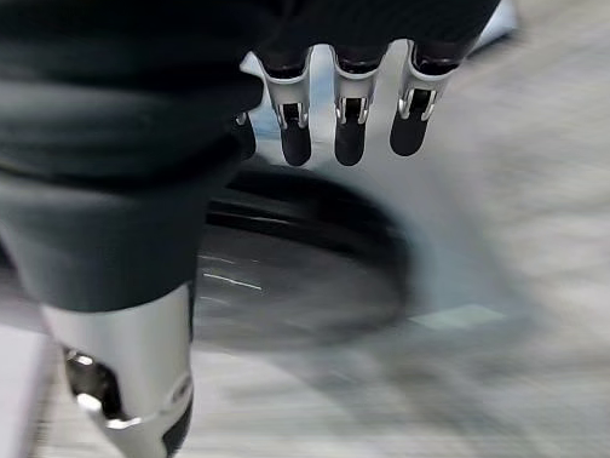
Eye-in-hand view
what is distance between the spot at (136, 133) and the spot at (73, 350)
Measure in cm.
roughly 4.7 cm

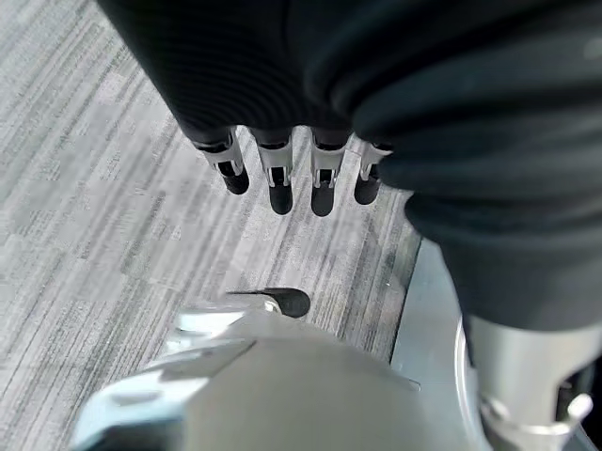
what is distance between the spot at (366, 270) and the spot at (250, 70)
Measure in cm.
roughly 59.8 cm

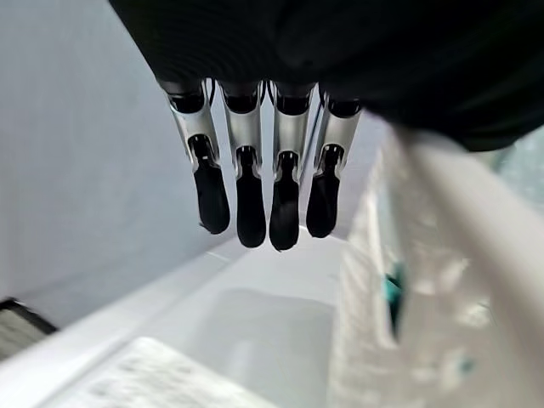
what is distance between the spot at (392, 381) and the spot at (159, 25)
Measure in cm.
roughly 19.6 cm

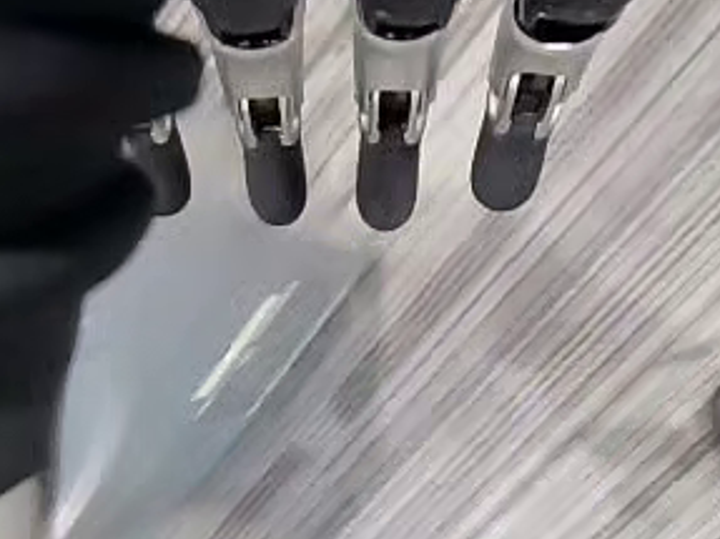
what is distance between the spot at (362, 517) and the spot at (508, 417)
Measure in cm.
roughly 15.0 cm

